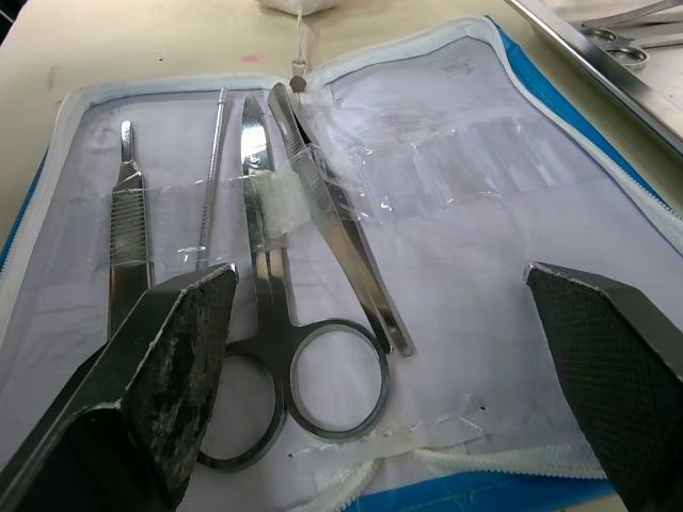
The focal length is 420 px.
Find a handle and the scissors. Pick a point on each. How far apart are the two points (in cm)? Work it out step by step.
Handle: at (312, 331), depth ≈ 10.0 cm
Scissors: at (279, 344), depth ≈ 9.8 cm
Gap in the image plane ≈ 0.8 cm
Depth gap = 10.0 - 9.8 = 0.2 cm
Straight-line distance = √(gap in the image plane² + depth gap²) = √(0.8² + 0.2²) = 0.8 cm
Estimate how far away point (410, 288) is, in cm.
10.5
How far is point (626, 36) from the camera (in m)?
0.176
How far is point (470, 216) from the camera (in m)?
0.117
